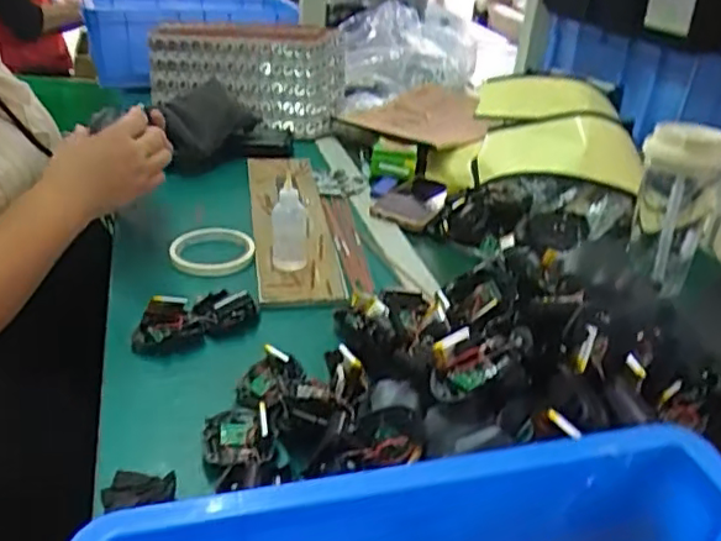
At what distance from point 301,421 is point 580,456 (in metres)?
0.212

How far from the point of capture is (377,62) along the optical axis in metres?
1.610

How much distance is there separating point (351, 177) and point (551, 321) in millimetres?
552

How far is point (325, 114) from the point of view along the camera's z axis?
1.172 m

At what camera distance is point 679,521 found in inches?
17.02

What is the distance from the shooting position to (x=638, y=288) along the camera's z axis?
1.756ft

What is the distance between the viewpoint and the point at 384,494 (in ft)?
1.290

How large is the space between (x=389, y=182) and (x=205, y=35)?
1.281 feet

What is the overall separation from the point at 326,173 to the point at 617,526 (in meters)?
0.684

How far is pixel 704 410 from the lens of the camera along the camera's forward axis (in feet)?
1.824

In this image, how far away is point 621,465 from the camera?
43.1 cm

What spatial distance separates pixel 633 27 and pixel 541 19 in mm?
319

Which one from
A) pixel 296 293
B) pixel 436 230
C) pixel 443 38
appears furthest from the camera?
pixel 443 38

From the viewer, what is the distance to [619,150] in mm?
1004

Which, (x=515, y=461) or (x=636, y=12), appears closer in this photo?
(x=515, y=461)

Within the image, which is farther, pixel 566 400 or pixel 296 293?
pixel 296 293

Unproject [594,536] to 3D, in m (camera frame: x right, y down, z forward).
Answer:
(0.151, 0.172, 0.445)

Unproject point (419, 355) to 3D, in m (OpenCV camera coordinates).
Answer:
(0.043, 0.062, 0.510)

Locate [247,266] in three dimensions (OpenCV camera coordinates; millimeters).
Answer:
(-125, -5, 777)

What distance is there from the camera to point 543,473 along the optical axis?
16.59 inches

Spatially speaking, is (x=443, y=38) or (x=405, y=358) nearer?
(x=405, y=358)

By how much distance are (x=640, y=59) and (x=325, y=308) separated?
829 mm

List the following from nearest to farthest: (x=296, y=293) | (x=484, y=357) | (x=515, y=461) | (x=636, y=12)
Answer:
(x=515, y=461) → (x=484, y=357) → (x=296, y=293) → (x=636, y=12)
